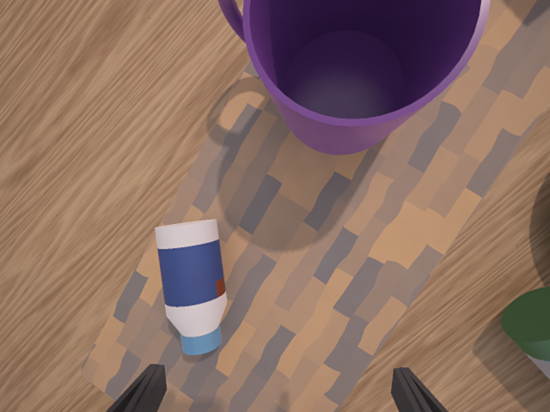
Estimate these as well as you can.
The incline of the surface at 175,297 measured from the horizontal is 11 degrees.
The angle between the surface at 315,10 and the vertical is 1 degree.
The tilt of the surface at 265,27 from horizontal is 89 degrees.
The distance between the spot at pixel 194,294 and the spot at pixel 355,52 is 21 cm.
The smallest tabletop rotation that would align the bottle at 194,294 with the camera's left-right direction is 83 degrees.
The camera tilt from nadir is 9 degrees.
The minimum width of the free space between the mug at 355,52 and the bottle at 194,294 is 9 cm.
